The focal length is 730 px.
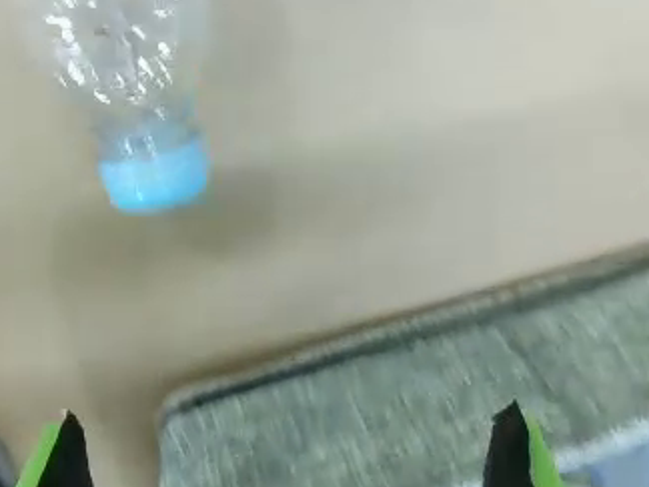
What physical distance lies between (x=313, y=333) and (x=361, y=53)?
106 mm

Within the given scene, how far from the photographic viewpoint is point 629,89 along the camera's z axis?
26.3 centimetres

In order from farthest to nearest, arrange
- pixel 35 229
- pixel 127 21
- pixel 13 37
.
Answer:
pixel 35 229 > pixel 13 37 > pixel 127 21

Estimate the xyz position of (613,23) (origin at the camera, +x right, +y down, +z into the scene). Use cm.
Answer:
(11.0, -8.2, 25.1)

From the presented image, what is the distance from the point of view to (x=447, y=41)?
240 mm

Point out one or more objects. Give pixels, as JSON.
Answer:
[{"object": "clear bottle", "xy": [95, 15]}]

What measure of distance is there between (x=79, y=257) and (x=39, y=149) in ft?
0.134

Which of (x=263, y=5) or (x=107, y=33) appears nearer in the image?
(x=107, y=33)

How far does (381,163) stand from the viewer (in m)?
0.253

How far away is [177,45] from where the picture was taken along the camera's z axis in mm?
187

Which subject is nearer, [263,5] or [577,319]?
[263,5]

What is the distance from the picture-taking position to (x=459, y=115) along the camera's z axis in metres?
0.252

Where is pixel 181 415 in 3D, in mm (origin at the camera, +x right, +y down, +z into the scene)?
(-52, 63, 258)

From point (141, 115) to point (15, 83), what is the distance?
0.054 metres

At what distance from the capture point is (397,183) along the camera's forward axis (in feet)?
0.843

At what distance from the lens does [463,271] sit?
0.912ft

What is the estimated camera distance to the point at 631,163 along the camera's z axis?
0.906 feet

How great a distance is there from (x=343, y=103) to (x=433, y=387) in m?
0.100
